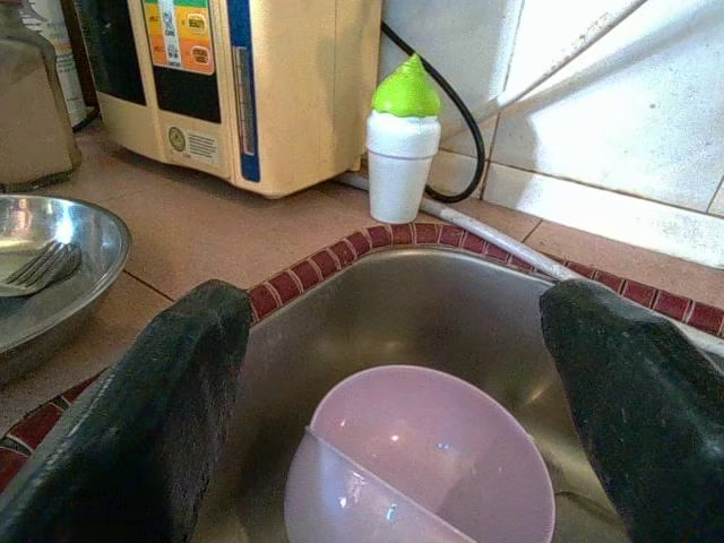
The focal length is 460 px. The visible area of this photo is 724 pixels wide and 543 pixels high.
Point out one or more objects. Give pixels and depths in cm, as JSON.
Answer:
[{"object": "lilac bowl", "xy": [424, 454], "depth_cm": 27.6}]

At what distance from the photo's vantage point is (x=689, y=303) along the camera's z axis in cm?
27.6

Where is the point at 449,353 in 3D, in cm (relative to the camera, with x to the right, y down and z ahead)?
(6.7, 6.6, 33.9)

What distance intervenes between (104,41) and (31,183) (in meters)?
0.126

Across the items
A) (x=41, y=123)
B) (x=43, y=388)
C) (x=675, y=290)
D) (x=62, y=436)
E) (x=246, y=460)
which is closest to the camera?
(x=62, y=436)

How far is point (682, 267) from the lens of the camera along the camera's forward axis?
0.318 m

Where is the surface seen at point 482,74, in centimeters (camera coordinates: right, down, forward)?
(9.8, -15.5, 36.3)

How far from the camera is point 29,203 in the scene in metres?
0.270

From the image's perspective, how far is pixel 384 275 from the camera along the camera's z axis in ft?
1.070

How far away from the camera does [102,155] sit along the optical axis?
42.5 cm

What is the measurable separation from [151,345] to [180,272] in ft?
0.713

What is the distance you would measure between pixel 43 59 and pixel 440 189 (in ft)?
1.060

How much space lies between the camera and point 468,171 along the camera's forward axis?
0.385 m

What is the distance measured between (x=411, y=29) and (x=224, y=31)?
0.168 metres

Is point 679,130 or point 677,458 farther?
point 679,130

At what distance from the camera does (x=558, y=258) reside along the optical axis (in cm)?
31.6

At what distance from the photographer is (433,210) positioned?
353 millimetres

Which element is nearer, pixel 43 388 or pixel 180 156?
pixel 43 388
